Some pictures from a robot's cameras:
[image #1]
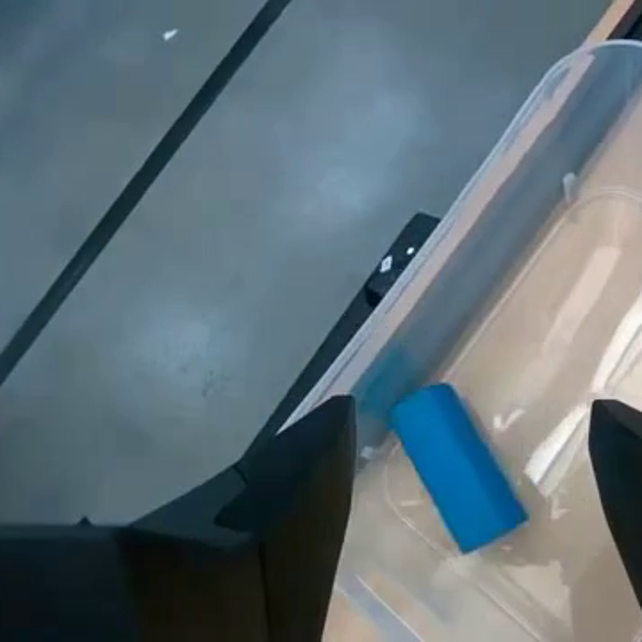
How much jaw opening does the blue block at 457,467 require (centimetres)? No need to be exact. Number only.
3
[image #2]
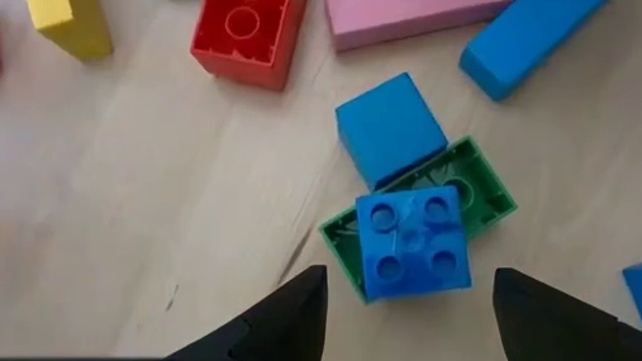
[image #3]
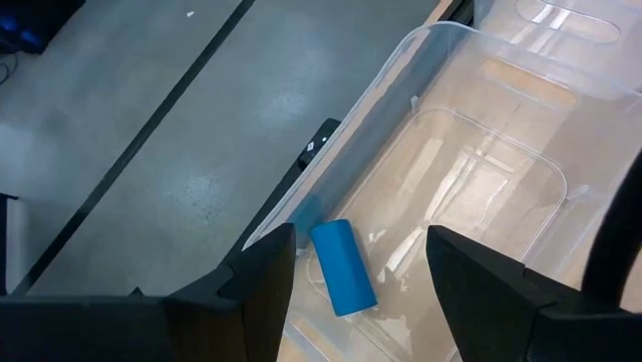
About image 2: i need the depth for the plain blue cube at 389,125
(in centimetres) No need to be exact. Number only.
14
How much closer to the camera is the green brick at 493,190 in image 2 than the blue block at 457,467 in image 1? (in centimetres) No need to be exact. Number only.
7
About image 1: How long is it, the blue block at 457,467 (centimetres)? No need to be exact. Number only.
6
